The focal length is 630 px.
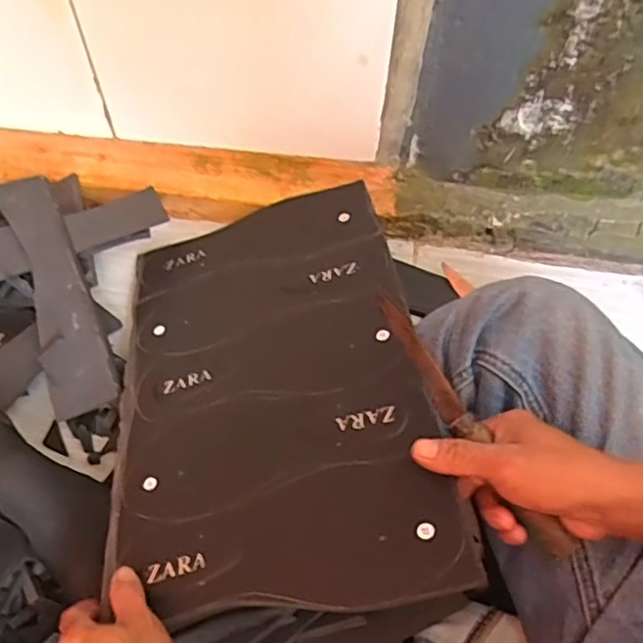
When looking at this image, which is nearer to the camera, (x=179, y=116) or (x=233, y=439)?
(x=233, y=439)

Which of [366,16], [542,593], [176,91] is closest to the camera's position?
[542,593]

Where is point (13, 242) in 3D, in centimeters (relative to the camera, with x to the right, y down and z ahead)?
(-30.8, -7.8, 62.3)

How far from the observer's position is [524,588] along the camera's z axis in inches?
17.48

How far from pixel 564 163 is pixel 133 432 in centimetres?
52.5

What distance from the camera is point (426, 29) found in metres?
0.597

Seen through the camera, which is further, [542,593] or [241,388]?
[241,388]

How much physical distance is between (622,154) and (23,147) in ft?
2.180

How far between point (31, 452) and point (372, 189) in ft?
1.482

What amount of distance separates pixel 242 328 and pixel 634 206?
0.467m

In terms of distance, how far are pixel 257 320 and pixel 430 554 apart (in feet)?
0.905

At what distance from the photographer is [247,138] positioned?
0.705 m

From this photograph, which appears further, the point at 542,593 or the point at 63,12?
the point at 63,12

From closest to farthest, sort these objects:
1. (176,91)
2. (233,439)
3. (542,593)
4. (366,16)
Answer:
(542,593)
(233,439)
(366,16)
(176,91)

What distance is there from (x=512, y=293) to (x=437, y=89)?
0.271 m

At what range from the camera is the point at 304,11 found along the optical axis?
1.915 ft

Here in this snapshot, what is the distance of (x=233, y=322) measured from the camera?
0.586 m

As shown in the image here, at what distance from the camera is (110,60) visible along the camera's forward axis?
2.127ft

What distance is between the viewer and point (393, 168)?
71.8 centimetres

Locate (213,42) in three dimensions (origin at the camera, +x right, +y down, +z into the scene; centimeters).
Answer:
(-10.4, -26.6, 62.3)

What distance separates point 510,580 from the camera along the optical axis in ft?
1.494

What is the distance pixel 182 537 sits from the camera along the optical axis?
17.48 inches

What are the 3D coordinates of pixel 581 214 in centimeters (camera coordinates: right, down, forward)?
(28.3, -11.4, 70.7)
